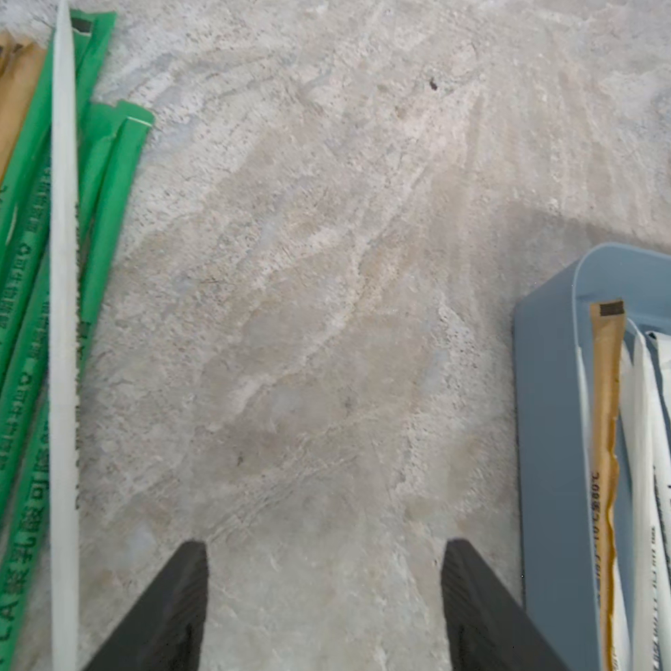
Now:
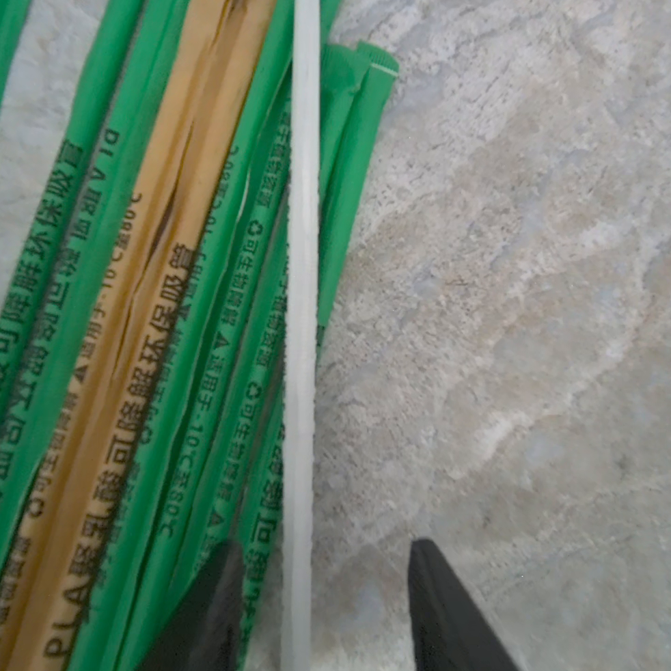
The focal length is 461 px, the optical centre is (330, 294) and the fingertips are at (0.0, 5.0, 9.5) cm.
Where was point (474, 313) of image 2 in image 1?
[225, 303]
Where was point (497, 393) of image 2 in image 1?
[246, 361]
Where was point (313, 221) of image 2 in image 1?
[71, 241]
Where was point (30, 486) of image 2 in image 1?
out of view
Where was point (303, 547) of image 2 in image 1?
[65, 495]
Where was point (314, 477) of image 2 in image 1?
[81, 441]
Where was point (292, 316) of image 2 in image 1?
[53, 316]
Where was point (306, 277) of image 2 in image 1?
[65, 285]
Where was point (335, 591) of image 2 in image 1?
[110, 534]
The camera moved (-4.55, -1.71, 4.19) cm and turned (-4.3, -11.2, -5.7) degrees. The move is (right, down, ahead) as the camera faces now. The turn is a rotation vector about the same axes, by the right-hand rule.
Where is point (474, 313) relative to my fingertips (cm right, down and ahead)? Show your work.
Match in image 1: (225, 303)
Lens distortion: small
Without the rotation = (225, 303) rotated by (4.3, 11.2, 5.7) degrees = (318, 263)
Parallax in x = 318 - 474 = -156 px
Pixels from centre = 318 - 330 = -12 px
Depth = (focal length * move right - pixels from centre * move ahead) / parallax = (461 * (-4.55) - (-12) * 4.19) / (-156) = (-2097.55 - (-50.28)) / (-156) = -2047.27 / (-156) = 13.1 cm
Right of the camera = (x - centre x) * depth / focal length = (474 - 330) * 13.1 / 461 = 4.1 cm
Down from the camera = (y - centre y) * depth / focal length = (313 - 294) * 13.1 / 461 = 0.5 cm
Offset = (right, down, depth) - fingertips = (4.1, 0.5, 13.1) - (0.0, 5.0, 9.5) = (4.1, -4.5, 3.6) cm
If I closed now, would that point be between the fingertips? no
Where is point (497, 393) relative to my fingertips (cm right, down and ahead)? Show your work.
Match in image 1: (246, 361)
Lens distortion: small
Without the rotation = (246, 361) rotated by (4.3, 11.2, 5.7) degrees = (333, 321)
Parallax in x = 333 - 497 = -164 px
Pixels from centre = 333 - 330 = 3 px
Depth = (focal length * move right - pixels from centre * move ahead) / parallax = (461 * (-4.55) - 3 * 4.19) / (-164) = (-2097.55 - 12.57) / (-164) = -2110.12 / (-164) = 12.9 cm
Right of the camera ≈ 4.7 cm
Down from the camera ≈ 2.6 cm
Offset = (right, down, depth) - fingertips = (4.7, 2.6, 12.9) - (0.0, 5.0, 9.5) = (4.7, -2.4, 3.4) cm
If I closed now, would that point be between the fingertips? no
